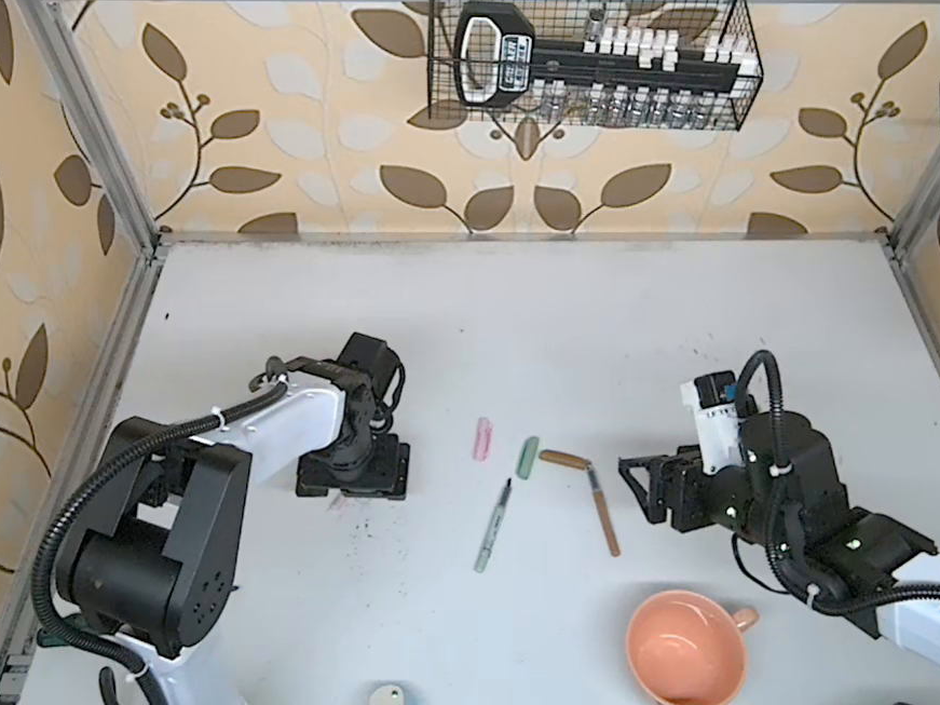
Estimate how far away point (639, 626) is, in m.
0.798
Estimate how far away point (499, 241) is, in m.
1.265
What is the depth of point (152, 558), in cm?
50.1
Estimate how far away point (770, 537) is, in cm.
63.8
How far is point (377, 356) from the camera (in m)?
0.802
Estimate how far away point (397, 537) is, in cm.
92.6
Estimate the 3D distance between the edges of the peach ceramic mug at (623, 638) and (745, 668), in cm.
12.0
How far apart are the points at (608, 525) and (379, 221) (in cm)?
59.0
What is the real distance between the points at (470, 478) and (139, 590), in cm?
53.5
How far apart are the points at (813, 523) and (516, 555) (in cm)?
37.3
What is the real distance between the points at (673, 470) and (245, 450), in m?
0.393
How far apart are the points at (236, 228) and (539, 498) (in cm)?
65.7
